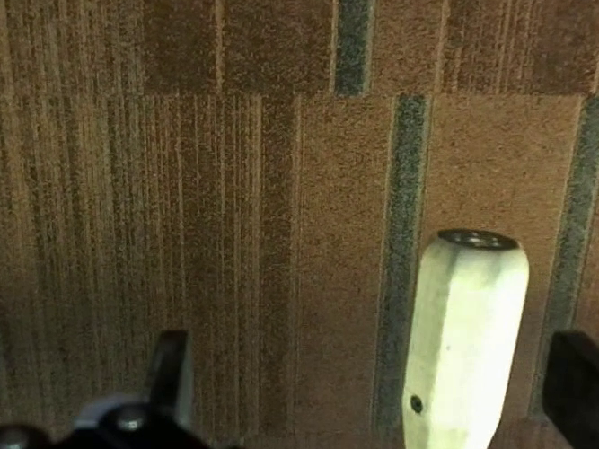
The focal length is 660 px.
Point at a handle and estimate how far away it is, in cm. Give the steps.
Position in the image: (465, 361)
Endpoints: (407, 360), (509, 373)
Apparent span = √((509 − 407)² + (373 − 360)²) = 103 px
Real span ≈ 3.4 cm
Depth = focal length × real span ÷ apparent span = 660 × 3.4 ÷ 103 = 21.8 cm
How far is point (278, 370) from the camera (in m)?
1.119
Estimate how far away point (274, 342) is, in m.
1.099
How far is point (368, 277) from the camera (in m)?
1.084
